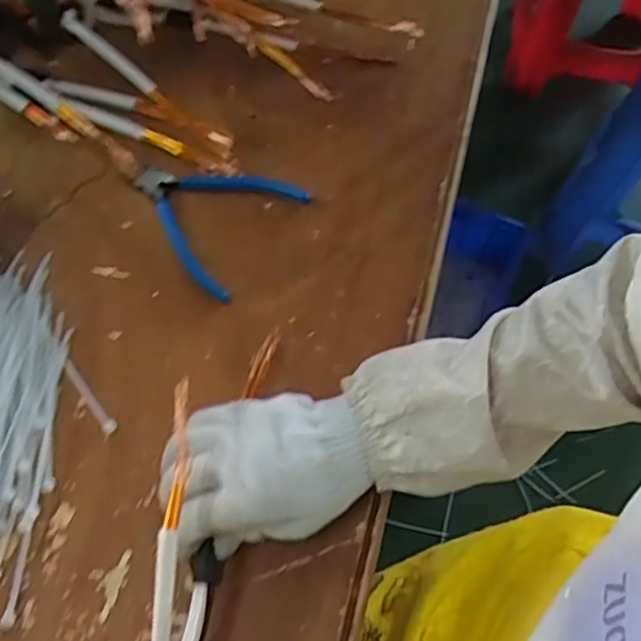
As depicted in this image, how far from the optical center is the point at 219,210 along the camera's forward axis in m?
0.534

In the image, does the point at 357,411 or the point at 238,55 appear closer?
the point at 357,411

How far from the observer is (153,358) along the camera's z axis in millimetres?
474

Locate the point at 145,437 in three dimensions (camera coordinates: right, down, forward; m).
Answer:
(-0.117, 0.078, 0.448)

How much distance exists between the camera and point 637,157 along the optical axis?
47.04 inches

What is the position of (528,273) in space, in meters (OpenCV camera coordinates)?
(0.415, -0.094, 1.340)

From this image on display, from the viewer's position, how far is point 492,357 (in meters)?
0.412

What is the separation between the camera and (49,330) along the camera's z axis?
1.560 feet

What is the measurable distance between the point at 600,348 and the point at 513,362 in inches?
1.98

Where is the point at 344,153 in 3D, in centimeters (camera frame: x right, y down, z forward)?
(2.0, -14.2, 57.1)

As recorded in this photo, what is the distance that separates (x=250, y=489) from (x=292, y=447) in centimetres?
3.4

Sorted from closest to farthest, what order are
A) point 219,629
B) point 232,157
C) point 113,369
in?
point 219,629 < point 113,369 < point 232,157

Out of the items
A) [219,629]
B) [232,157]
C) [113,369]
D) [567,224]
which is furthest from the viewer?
[567,224]

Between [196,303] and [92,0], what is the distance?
0.299 meters

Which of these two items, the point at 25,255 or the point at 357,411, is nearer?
the point at 357,411

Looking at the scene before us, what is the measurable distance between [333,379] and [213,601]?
0.545 ft

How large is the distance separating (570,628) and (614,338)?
168mm

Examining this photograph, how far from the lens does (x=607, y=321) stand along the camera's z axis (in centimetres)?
39.7

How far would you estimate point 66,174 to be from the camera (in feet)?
1.779

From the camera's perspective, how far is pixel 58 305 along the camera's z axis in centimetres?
48.7

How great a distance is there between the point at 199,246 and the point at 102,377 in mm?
126

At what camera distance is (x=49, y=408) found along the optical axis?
0.448 m

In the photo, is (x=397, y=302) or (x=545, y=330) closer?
(x=545, y=330)
